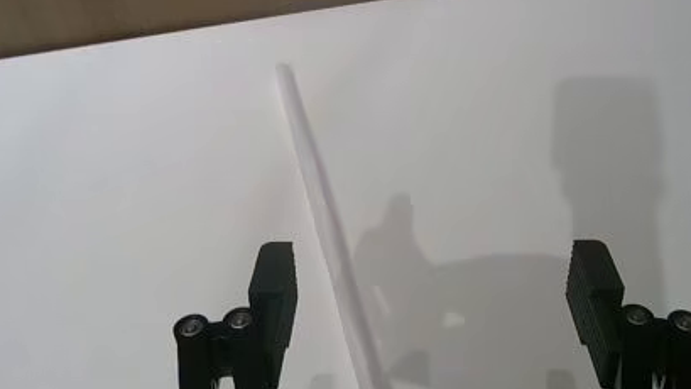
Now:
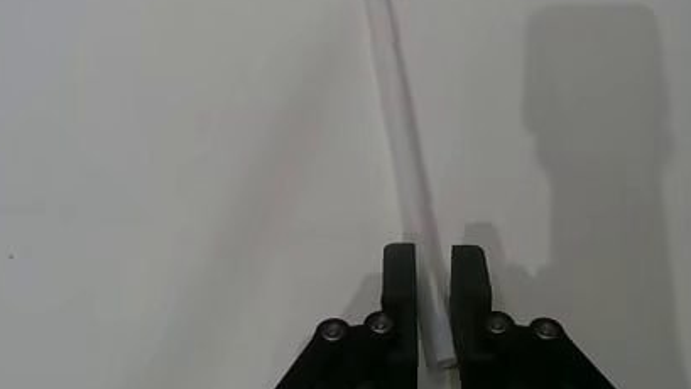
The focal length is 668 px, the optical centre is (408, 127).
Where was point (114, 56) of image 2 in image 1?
[107, 237]
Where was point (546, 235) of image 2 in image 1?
[454, 327]
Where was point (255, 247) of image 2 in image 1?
hidden
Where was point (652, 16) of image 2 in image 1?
[539, 125]
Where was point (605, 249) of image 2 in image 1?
[502, 330]
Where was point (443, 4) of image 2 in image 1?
[366, 146]
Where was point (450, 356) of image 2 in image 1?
out of view
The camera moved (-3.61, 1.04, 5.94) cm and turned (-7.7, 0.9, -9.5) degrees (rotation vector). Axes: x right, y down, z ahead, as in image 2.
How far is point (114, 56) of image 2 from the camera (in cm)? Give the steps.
Same point in image 1: (107, 237)
Lens distortion: small
With the camera's turn undone = (107, 237) rotated by (7.7, -0.9, 9.5) degrees = (90, 95)
Disparity in y = 95 - 56 = 39 px
Pixels from centre = 95 - 127 = -32 px
Depth = (focal length · move down - pixels from centre · move ahead) / disparity = (668 · 1.04 - (-32) · 5.94) / 39 = (694.72 - (-190.08)) / 39 = 884.8 / 39 = 22.7 cm
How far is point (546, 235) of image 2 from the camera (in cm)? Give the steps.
Same point in image 1: (454, 327)
Lens distortion: small
With the camera's turn undone = (454, 327) rotated by (7.7, -0.9, 9.5) degrees = (417, 236)
Disparity in x = 417 - 546 = -129 px
Pixels from centre = 417 - 408 = 9 px
Depth = (focal length · move right - pixels from centre · move ahead) / disparity = (668 · (-3.61) - 9 · 5.94) / (-129) = (-2411.48 - 53.46) / (-129) = -2464.94 / (-129) = 19.1 cm
